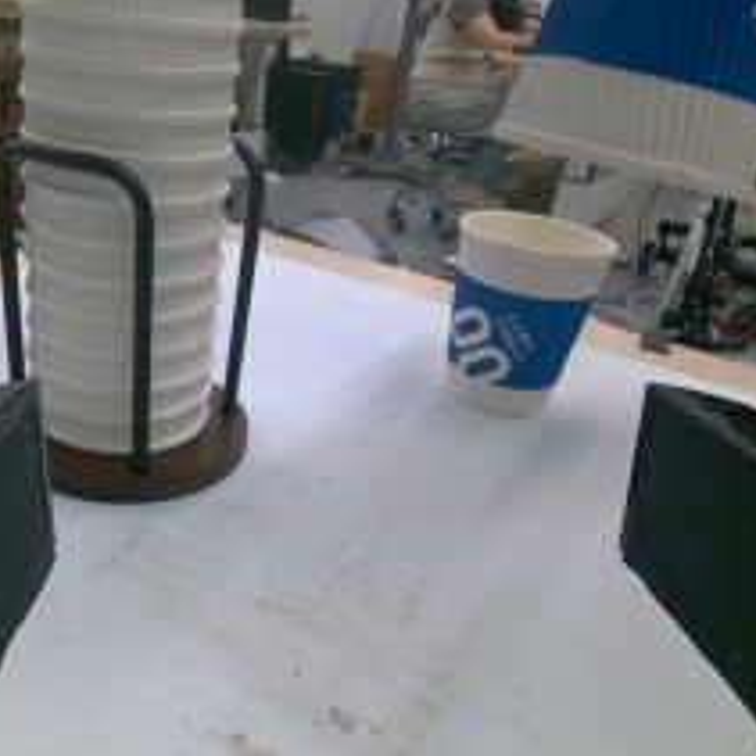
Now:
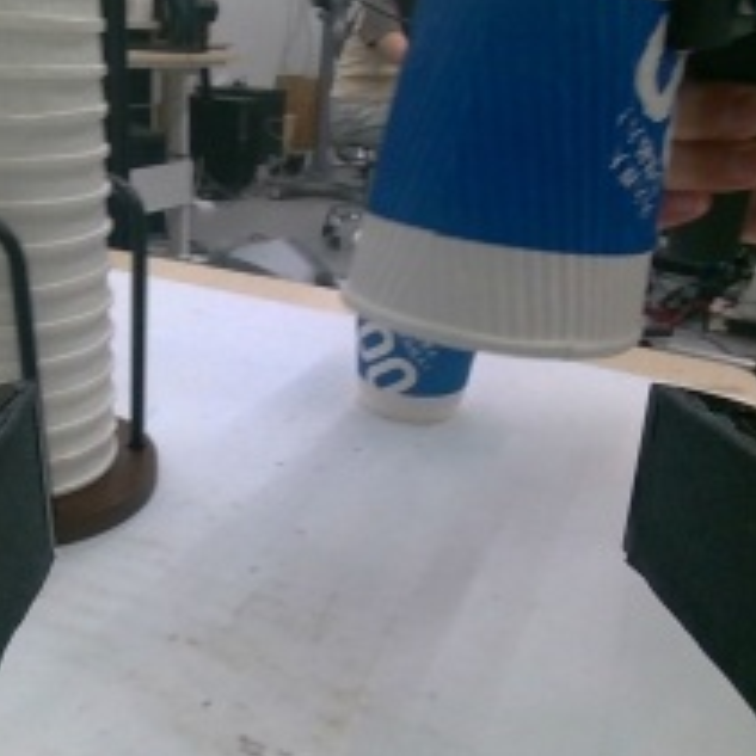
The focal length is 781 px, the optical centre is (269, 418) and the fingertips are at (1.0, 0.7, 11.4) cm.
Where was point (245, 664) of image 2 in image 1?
[335, 638]
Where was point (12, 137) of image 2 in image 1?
[150, 90]
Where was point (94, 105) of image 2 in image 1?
[232, 64]
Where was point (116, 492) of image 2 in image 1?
[207, 455]
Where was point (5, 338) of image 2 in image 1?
[119, 291]
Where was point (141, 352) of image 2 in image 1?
[244, 318]
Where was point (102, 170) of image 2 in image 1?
[228, 131]
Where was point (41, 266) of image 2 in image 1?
[164, 222]
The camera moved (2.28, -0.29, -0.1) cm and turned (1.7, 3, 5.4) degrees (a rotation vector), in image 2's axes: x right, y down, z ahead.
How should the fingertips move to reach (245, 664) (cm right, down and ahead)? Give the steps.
Same point in image 1: (335, 638)
Lens distortion: small
With the camera's turn undone = (335, 638) rotated by (-1.7, -3, -5.4) degrees = (316, 657)
Shift in x = 316 - 245 = 71 px
Pixels from centre = 316 - 269 = 47 px
Depth = (focal length · move right - pixels from centre · move ahead) / shift = (781 · 2.28 - 47 · (-0.1)) / 71 = (1780.68 - (-4.7)) / 71 = 1785.38 / 71 = 25.1 cm
Right of the camera = (x - centre x) · depth / focal length = (245 - 269) · 25.1 / 781 = -0.8 cm
Down from the camera = (y - centre y) · depth / focal length = (664 - 418) · 25.1 / 781 = 7.9 cm
From the fingertips = (right, down, depth) - fingertips = (-0.8, 7.9, 25.1) - (1.0, 0.7, 11.4) = (-1.8, 7.2, 13.7) cm
Between the fingers? no
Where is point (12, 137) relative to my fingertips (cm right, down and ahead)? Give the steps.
Same point in image 1: (150, 90)
Lens distortion: small
With the camera's turn undone = (150, 90) rotated by (-1.7, -3, -5.4) degrees = (80, 128)
Shift in x = 80 - 12 = 68 px
Pixels from centre = 80 - 269 = -189 px
Depth = (focal length · move right - pixels from centre · move ahead) / shift = (781 · 2.28 - (-189) · (-0.1)) / 68 = (1780.68 - 18.9) / 68 = 1761.78 / 68 = 25.9 cm
Right of the camera = (x - centre x) · depth / focal length = (12 - 269) · 25.9 / 781 = -8.5 cm
Down from the camera = (y - centre y) · depth / focal length = (137 - 418) · 25.9 / 781 = -9.3 cm
From the fingertips = (right, down, depth) - fingertips = (-8.5, -9.3, 25.9) - (1.0, 0.7, 11.4) = (-9.5, -10.0, 14.5) cm
Between the fingers? no
